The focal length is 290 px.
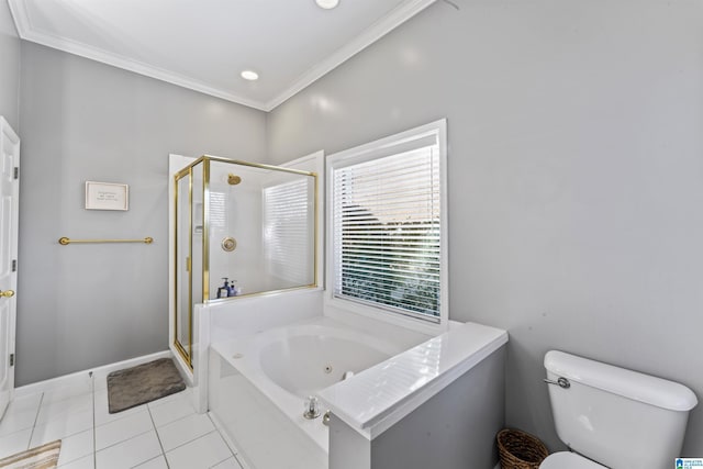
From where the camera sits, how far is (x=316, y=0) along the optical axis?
6.09ft

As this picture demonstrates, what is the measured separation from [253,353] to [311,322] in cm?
64

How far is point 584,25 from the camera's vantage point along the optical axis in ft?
4.19

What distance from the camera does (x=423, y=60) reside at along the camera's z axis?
1.86 meters

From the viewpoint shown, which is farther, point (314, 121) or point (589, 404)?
point (314, 121)

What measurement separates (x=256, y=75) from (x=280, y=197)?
1181mm

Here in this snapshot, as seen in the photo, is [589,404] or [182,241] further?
[182,241]

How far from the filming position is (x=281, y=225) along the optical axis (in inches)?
103

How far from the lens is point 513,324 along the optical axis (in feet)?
4.92

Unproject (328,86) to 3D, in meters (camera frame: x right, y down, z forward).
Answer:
(-0.20, -1.29, 2.54)

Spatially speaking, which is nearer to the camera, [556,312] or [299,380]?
[556,312]

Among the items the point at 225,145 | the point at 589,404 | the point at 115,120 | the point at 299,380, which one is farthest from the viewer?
the point at 225,145

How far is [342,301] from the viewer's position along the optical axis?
2473 millimetres

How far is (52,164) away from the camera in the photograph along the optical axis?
2252 millimetres

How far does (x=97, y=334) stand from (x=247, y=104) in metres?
2.60

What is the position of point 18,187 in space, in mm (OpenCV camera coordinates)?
(-2387, -338, 2100)

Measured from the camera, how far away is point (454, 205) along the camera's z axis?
5.67 ft

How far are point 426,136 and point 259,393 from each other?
5.74ft

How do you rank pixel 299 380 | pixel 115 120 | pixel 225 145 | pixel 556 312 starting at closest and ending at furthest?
pixel 556 312, pixel 299 380, pixel 115 120, pixel 225 145

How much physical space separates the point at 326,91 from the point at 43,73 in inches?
84.6

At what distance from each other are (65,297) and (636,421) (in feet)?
11.5

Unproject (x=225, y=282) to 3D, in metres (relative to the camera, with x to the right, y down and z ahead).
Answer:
(-0.97, 0.37, 2.25)

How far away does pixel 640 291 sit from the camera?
3.78 ft
